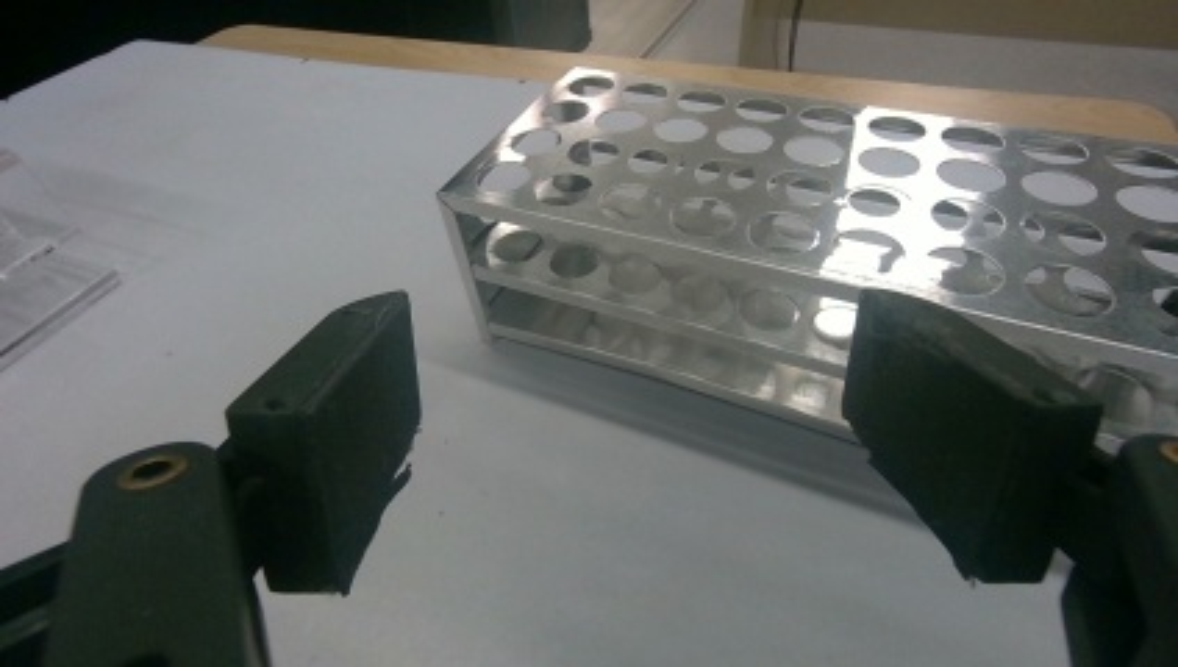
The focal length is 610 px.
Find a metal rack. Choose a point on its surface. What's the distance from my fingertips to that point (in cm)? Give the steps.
Where the fingertips would meet: pixel (636, 368), depth ≈ 11.2 cm
Metal rack: pixel (834, 220), depth ≈ 17.2 cm
Forward = object depth − fingertip depth = 17.2 − 11.2 = 6.0 cm
Right of the fingertips ≈ 6.2 cm
Down from the fingertips ≈ -3.9 cm
Distance = √(forward² + right² + down²) = √(6.0² + 6.2² + (-3.9)²) = 9.5 cm
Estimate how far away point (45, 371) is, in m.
0.26
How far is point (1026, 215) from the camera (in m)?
0.17
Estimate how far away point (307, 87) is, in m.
0.45
